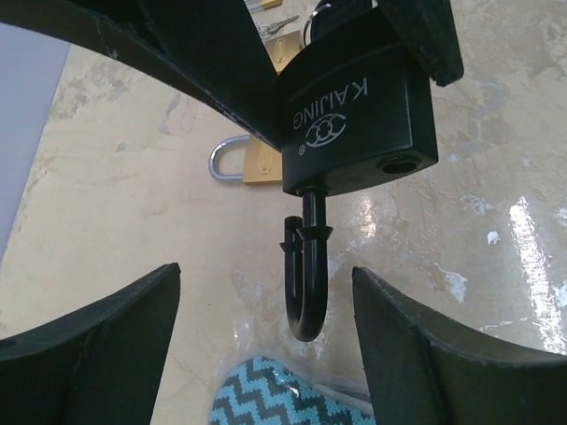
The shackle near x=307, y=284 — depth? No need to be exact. 12 centimetres, roughly.
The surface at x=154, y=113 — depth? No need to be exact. 49 centimetres, roughly.
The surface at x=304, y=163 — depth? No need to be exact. 12 centimetres, roughly.
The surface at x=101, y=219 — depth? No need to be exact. 45 centimetres, roughly.
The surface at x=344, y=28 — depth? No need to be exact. 11 centimetres, roughly.
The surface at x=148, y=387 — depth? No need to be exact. 11 centimetres, roughly.
